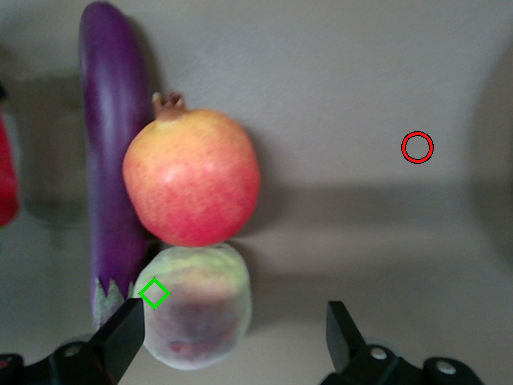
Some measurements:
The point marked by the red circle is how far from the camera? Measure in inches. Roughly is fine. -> Around 8 inches.
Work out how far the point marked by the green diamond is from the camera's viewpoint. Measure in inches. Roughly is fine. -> Maybe 7 inches.
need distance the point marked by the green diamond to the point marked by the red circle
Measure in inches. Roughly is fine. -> They're about 7 inches apart.
